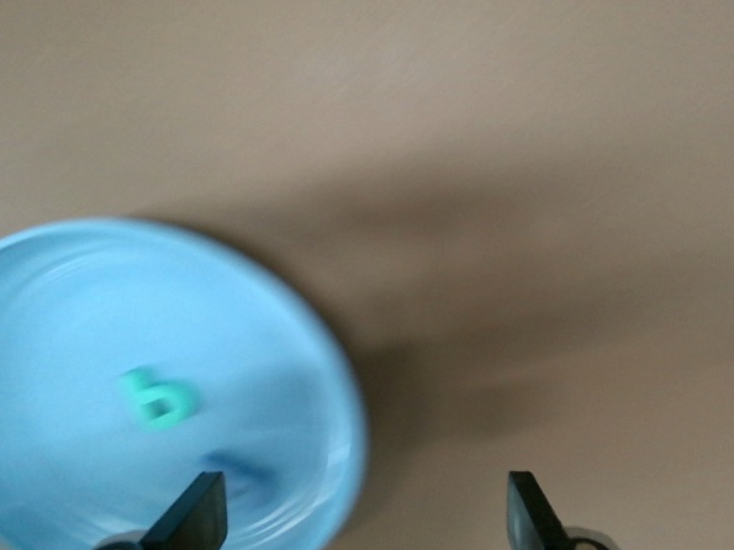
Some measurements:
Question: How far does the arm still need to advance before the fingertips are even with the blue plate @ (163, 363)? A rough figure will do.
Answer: About 53 mm.

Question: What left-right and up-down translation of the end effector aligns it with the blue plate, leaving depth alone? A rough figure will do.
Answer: Left 96 mm; up 30 mm.

